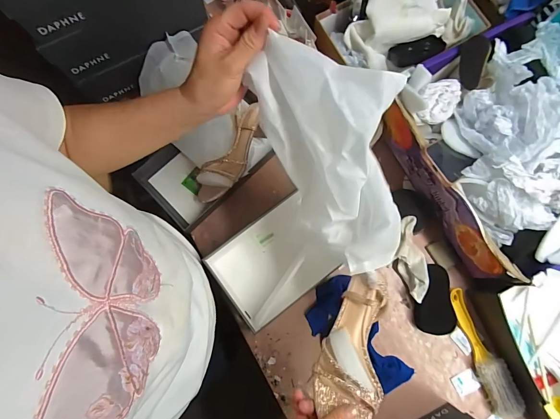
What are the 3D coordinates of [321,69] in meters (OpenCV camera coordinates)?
(0.038, -0.131, 0.302)

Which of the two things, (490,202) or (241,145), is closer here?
(490,202)

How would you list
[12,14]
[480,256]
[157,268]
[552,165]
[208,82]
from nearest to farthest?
[208,82] → [157,268] → [12,14] → [552,165] → [480,256]

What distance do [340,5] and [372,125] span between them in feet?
1.589

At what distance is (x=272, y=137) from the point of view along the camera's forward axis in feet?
1.267

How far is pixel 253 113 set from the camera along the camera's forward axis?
64.9 cm

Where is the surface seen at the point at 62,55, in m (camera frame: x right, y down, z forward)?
(-0.376, -0.267, 0.561)

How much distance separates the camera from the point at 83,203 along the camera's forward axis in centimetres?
27.2

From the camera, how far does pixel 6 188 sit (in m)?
0.222

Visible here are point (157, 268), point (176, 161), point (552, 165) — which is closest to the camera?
point (157, 268)

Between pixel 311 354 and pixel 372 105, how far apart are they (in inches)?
18.98

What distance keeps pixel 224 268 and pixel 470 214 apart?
1.561 feet

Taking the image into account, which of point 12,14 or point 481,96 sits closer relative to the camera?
point 12,14

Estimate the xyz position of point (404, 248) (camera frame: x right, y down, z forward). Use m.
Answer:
(0.227, 0.071, 0.591)

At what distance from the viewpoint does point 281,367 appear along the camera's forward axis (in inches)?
23.78

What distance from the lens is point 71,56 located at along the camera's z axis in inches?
22.52

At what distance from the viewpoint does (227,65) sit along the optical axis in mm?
317

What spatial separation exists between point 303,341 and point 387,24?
608 millimetres

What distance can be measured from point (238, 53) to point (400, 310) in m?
0.542

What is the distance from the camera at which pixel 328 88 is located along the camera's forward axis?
30.6 cm

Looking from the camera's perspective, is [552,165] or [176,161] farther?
[176,161]

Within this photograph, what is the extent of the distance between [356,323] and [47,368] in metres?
0.353

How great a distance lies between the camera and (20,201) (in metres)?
0.228
